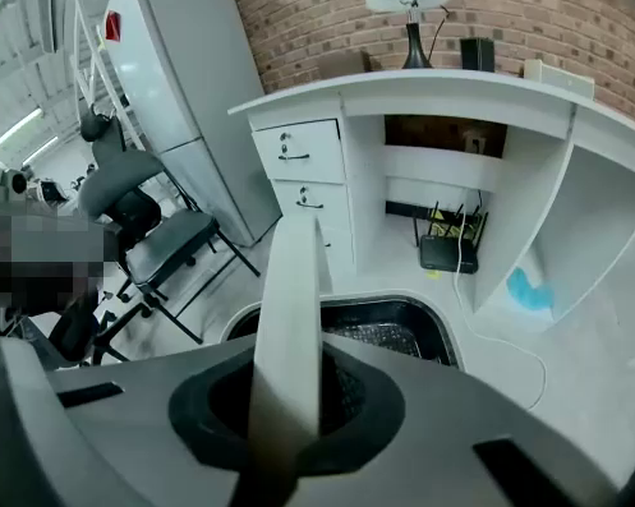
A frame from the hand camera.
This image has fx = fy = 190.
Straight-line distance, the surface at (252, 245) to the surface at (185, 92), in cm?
89 centimeters
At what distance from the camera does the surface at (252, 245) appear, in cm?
116 centimeters
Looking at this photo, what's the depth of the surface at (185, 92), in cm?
49 centimeters
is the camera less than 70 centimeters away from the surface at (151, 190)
Nope
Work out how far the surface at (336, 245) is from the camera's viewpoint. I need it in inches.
31 inches
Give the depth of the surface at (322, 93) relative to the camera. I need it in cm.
37 centimeters
